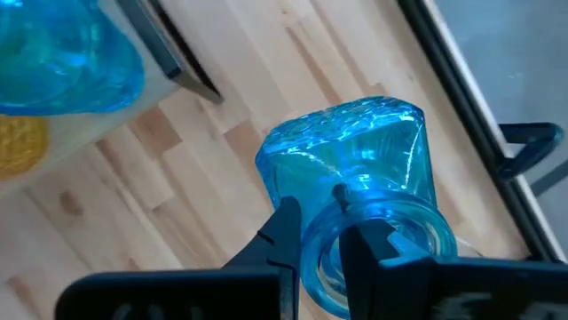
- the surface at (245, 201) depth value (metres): 0.363
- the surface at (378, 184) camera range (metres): 0.104
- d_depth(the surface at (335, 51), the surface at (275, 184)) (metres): 0.251
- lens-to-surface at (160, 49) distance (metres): 0.172
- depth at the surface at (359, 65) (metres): 0.364
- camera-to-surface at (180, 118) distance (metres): 0.347
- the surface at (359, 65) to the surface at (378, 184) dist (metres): 0.296
